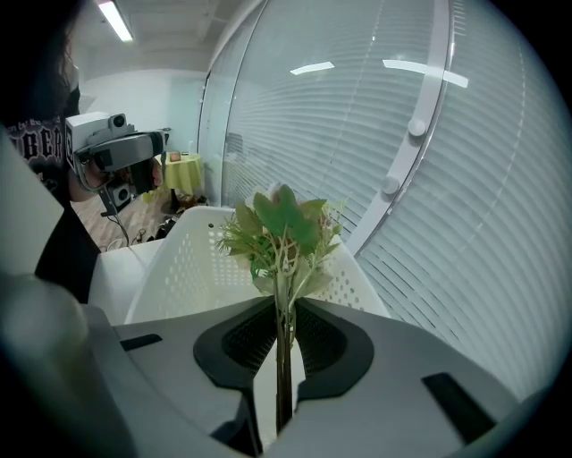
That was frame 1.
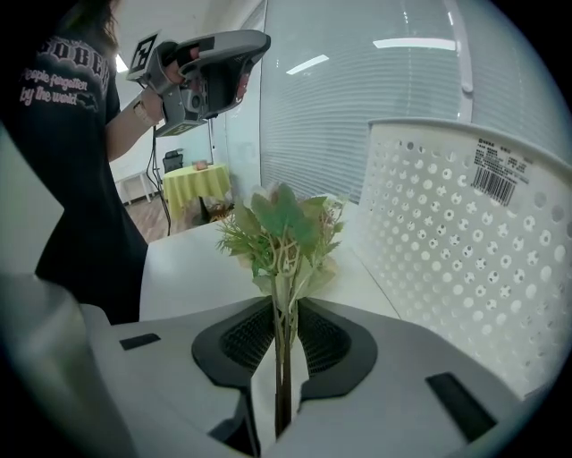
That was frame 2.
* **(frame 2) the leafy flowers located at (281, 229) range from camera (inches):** 4.3
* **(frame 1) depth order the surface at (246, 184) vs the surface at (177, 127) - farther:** surface at (177, 127)
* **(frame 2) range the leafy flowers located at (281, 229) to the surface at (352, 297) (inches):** 5.6
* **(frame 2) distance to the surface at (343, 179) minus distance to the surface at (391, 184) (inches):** 13.9
